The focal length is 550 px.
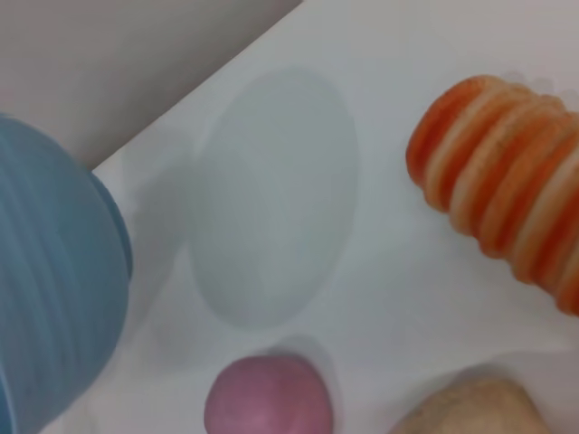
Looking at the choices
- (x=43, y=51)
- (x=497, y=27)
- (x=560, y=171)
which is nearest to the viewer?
(x=560, y=171)

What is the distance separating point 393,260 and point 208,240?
0.507 ft

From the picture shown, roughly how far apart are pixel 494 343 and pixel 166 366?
23.8 cm

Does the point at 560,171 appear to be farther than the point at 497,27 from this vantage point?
No

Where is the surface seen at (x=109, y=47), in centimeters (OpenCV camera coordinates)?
(-13.7, -12.7, 40.9)

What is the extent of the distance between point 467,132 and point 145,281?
293 millimetres

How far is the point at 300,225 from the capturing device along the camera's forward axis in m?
0.322

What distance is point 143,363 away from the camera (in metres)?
0.405

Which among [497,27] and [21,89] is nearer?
[497,27]

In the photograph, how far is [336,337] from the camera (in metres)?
0.286

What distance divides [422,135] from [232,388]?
149 millimetres

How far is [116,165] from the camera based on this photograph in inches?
19.58

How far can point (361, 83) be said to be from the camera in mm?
311

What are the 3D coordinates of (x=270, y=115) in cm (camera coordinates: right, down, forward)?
(-1.7, -6.8, 36.2)

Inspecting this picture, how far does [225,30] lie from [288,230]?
17.5 centimetres

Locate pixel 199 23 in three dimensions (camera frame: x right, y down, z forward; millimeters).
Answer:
(-70, -141, 401)

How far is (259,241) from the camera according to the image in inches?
13.57

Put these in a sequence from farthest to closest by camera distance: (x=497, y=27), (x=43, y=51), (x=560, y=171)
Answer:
(x=43, y=51) → (x=497, y=27) → (x=560, y=171)

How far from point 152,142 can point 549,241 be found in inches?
13.79

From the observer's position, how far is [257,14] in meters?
0.401

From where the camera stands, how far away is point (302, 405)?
262 millimetres

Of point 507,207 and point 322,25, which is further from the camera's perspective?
point 322,25

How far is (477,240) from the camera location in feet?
0.723
